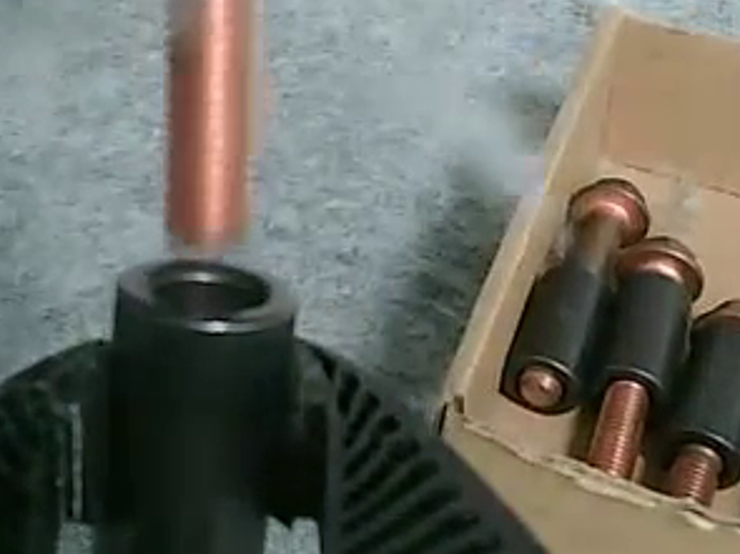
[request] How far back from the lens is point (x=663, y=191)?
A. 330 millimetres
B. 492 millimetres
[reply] A
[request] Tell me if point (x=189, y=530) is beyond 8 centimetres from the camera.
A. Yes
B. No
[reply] A
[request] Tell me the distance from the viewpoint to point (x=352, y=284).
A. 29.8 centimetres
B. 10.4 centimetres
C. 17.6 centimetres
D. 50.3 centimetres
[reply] A
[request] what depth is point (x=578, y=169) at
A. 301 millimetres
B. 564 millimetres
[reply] A
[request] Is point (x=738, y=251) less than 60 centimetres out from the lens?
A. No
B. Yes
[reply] B
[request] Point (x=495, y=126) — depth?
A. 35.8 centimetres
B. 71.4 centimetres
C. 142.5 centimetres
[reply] A
